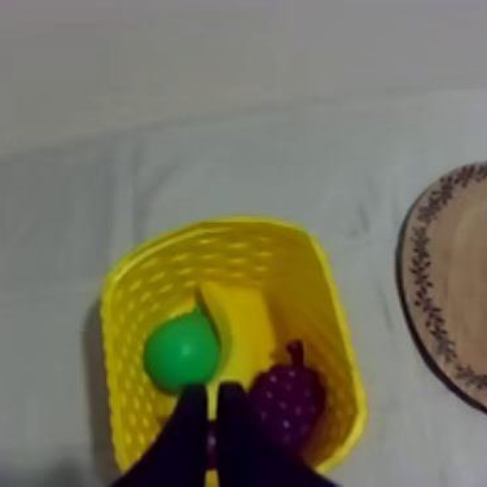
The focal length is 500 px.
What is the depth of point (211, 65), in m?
0.568
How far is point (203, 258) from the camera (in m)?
0.468
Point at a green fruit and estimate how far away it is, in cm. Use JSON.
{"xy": [183, 354], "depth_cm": 42.9}
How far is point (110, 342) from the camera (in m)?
0.398
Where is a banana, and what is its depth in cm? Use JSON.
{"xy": [241, 329], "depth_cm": 45.5}
